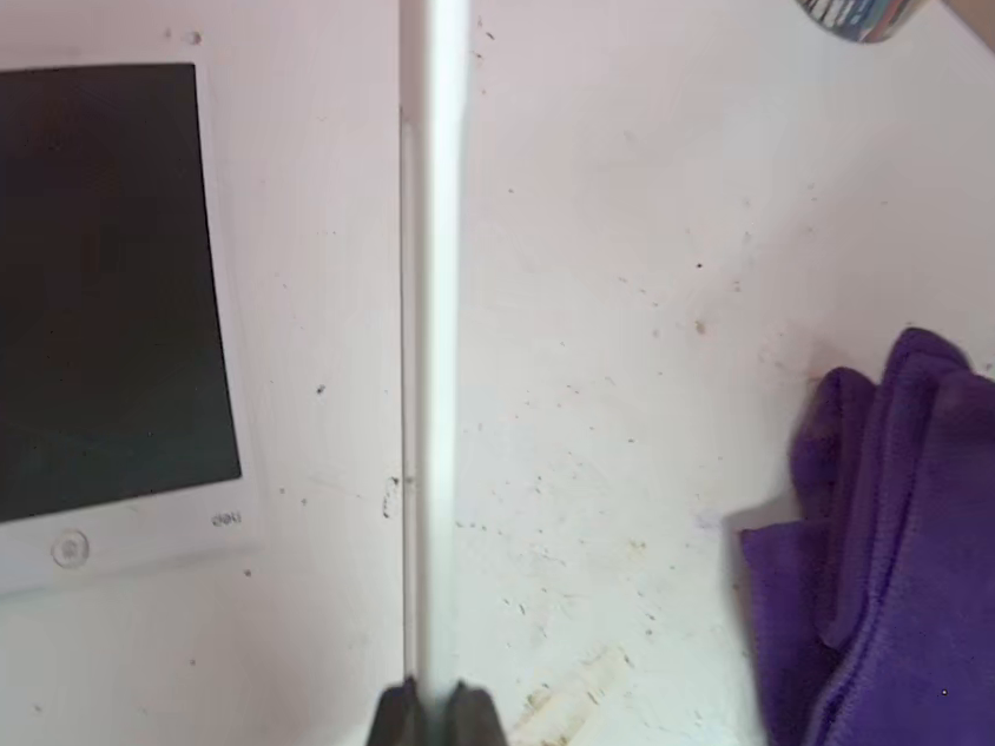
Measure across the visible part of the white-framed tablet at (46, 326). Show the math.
Real size ≈ 23.9 cm
Endpoints: (35, 53), (58, 583)
Size in the image = √((58 − 35)² + (583 − 53)²) = 530 px
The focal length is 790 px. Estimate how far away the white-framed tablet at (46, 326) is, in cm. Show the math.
Depth = focal length × real size / size in the image = 790 × 23.9 / 530 = 35.6 cm
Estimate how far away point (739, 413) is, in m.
0.40
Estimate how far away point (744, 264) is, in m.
0.43
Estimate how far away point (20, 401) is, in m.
0.34
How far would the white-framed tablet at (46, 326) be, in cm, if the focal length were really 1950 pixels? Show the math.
Depth = focal length × real size / size in the image = 1950 × 23.9 / 530 = 87.9 cm
